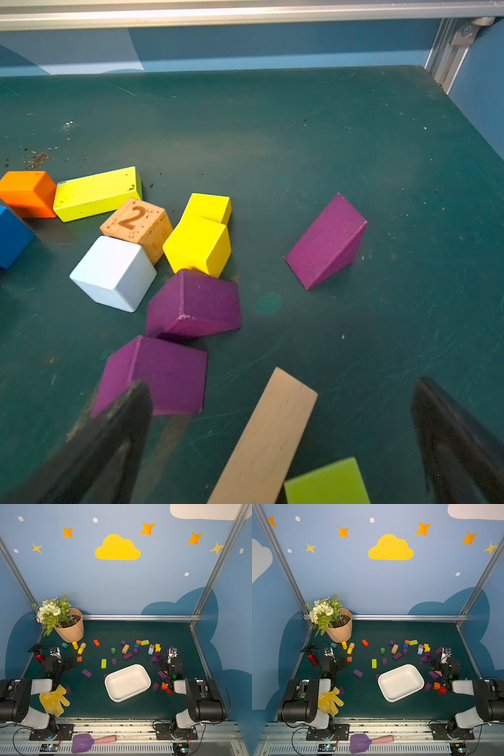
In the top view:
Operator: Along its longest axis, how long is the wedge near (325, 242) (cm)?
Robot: ~5.8 centimetres
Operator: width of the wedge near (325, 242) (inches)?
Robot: ~1.4 inches
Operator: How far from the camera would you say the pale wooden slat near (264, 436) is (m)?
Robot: ~0.131 metres
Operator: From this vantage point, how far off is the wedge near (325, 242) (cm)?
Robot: ~18.7 centimetres
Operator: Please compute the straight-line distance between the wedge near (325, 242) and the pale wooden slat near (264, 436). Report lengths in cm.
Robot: ~10.8 centimetres
